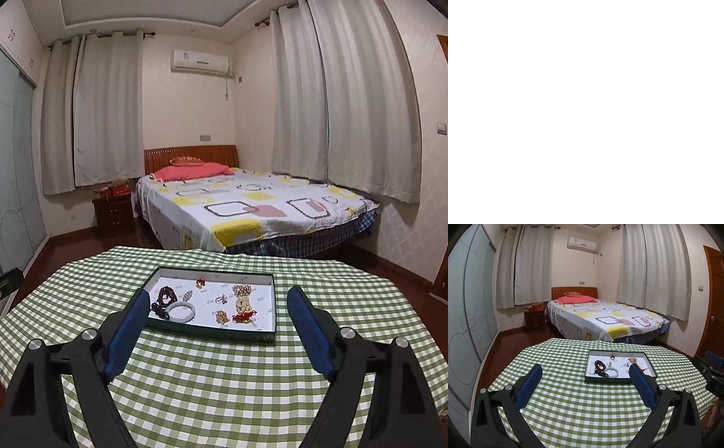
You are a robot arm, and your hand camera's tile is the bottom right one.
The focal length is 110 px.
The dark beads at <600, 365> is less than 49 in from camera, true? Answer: Yep
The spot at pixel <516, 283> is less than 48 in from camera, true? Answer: Nope
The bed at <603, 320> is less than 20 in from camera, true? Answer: Nope
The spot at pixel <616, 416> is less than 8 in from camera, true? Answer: Nope
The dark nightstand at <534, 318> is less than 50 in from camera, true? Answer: Nope
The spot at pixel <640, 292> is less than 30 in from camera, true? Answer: Nope
